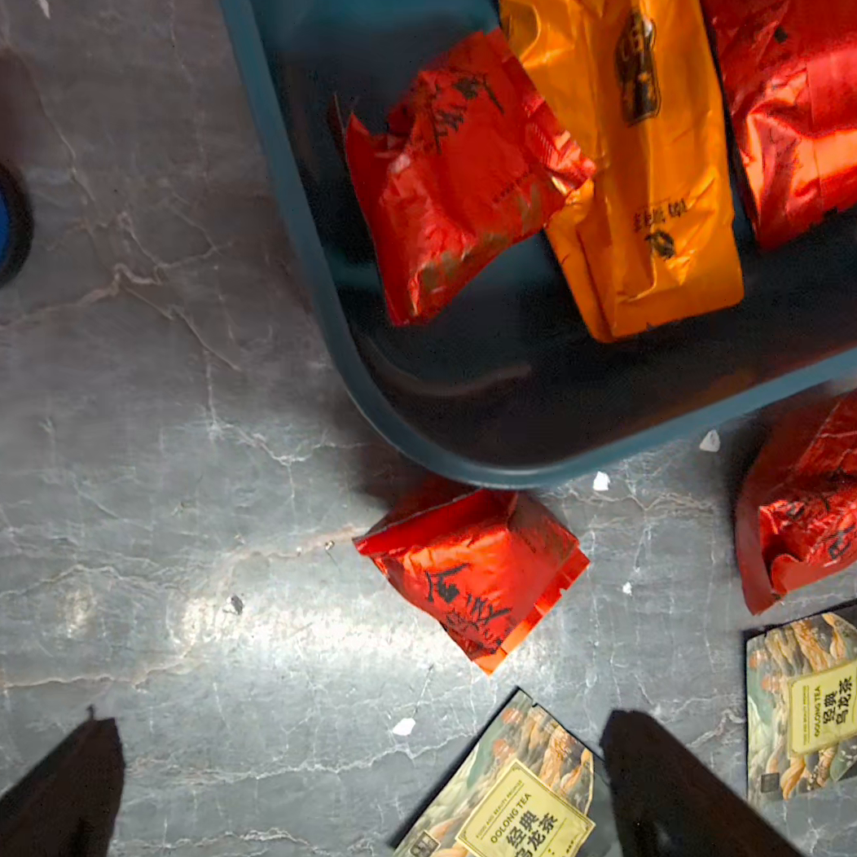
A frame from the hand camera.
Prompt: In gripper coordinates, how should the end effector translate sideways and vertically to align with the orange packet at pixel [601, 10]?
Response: right by 6.9 centimetres, up by 11.9 centimetres

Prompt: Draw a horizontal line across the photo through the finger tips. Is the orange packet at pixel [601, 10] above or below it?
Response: above

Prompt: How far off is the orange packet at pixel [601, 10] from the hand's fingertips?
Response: roughly 19.1 centimetres

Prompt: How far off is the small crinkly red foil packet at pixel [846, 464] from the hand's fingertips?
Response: roughly 19.0 centimetres

